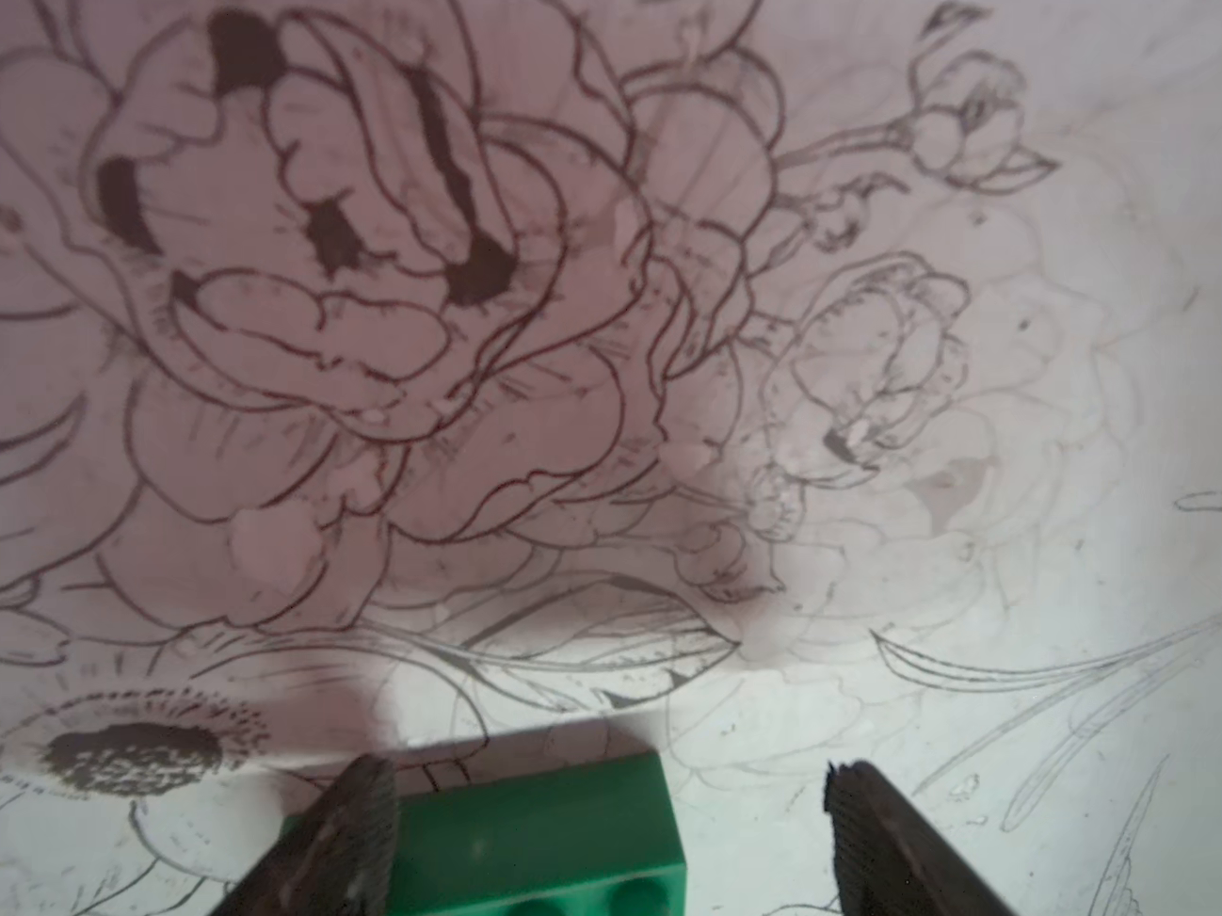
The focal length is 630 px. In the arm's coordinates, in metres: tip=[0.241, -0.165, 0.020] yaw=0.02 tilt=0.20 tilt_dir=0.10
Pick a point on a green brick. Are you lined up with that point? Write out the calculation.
Green brick: pixel (537, 870)
Where the gripper would land: (604, 716)
Error right in the image ≈ -0.013 m
Error up in the image ≈ -0.013 m
Image right, in the arm's axes = (cos(yaw), sin(yaw)) = (cos(0.02), sin(0.02)) = (1.000, 0.020)
Image up, in the arm's axes = (-sin(yaw), cos(yaw)) = (-0.020, 1.000)
Move = error right × image right + error up × image up = -0.013 × (1.000, 0.020) + (-0.013) × (-0.020, 1.000) = (-0.013, -0.013) m
Goal = tip + move = (0.241, -0.165) + (-0.013, -0.013) = (0.228, -0.178) m
Length of the move = √((-0.013)² + (-0.013)²) = 0.018 m
Lined up (within 0.02 m)? 0.018 < 0.02, so yes
